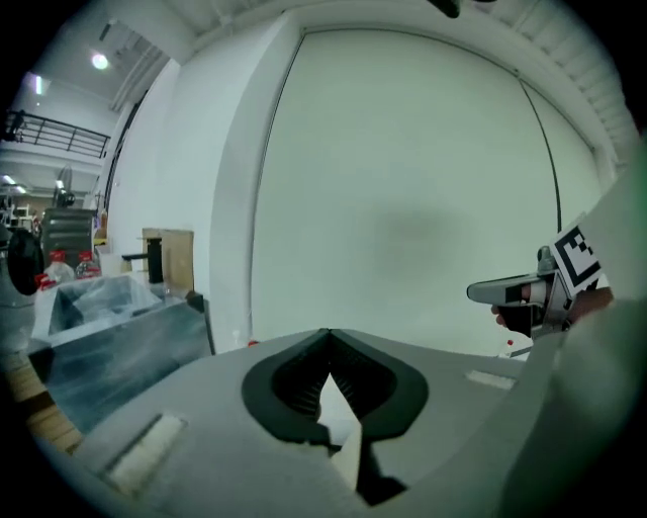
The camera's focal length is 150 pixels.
Can you tell how far the pale wall at (404,183) is from the camera? [centimeters] Roughly is fine. Write numbers in words. Answer: Forty-eight centimetres.
From this vantage point, how far off is the spot at pixel (425,204)? [centimeters] Roughly is fine. Write numbers in words. Answer: Forty-seven centimetres.
The spot at pixel (210,258) from the pale wall at (404,183), distance? [centimeters] Roughly is fine. Write numbers in words. Answer: Seventy-two centimetres.
Estimate depth: the spot at pixel (210,258). [centimeters] Roughly is fine. Write numbers in words. Answer: Forty-three centimetres.
what is distance of the spot at pixel (352,162) to the camera
[centimeters] Roughly is fine. Write numbers in words. Answer: Fifty-one centimetres.
How far does the camera sit from the spot at pixel (210,222)? [centimeters] Roughly is fine. Write numbers in words. Answer: Forty-two centimetres.
Work out how far the spot at pixel (413,148) is from the spot at pixel (403,127). [centimeters] Roughly is fine. Write numbers in words. Answer: Ten centimetres.
